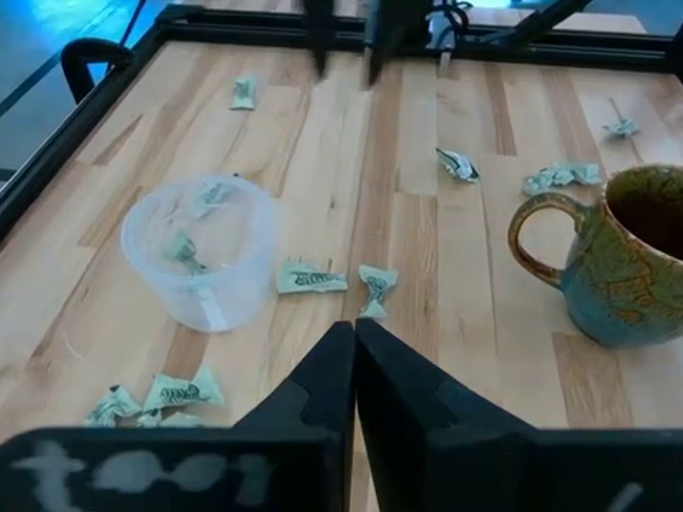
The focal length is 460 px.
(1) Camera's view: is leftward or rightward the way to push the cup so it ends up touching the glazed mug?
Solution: Rightward.
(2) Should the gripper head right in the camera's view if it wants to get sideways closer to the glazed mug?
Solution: Yes.
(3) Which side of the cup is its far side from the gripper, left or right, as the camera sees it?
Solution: Left.
